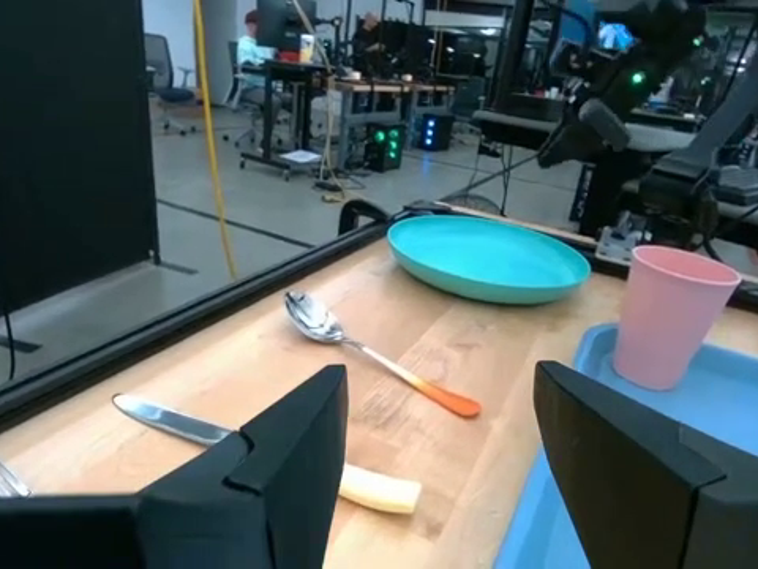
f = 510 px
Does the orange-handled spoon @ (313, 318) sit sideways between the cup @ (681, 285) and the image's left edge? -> yes
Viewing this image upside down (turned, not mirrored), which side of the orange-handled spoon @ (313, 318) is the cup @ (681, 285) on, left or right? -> left
